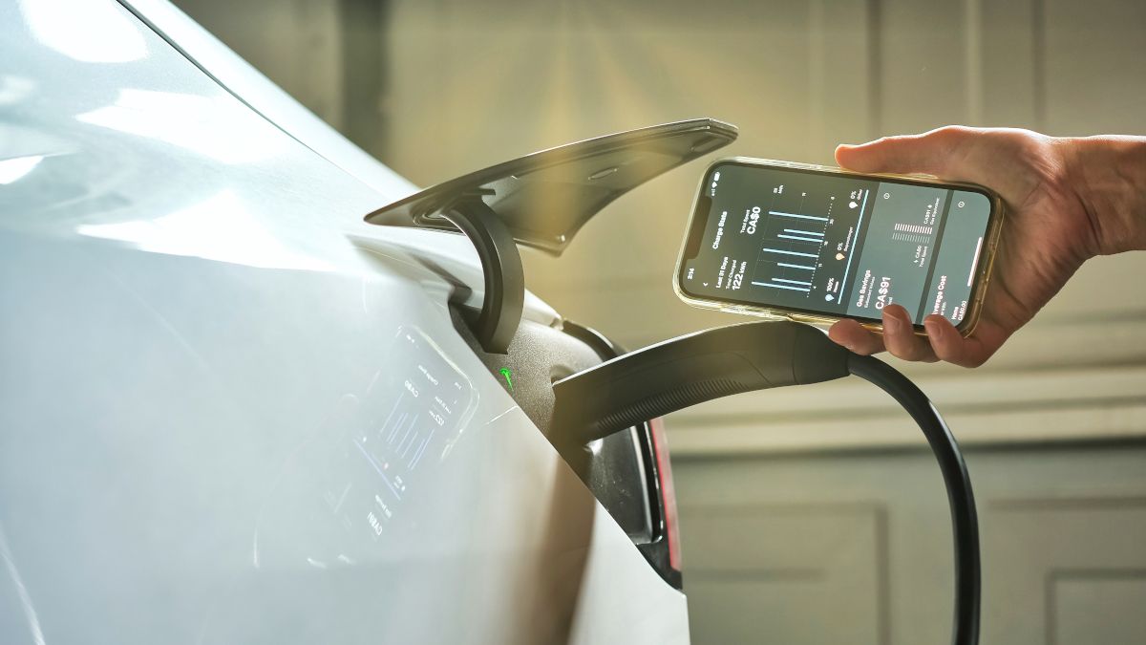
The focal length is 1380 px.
how long the smartphone is?
158 mm
Depth estimate for the smartphone, please.
699 mm
The smartphone: how wide?
77 mm
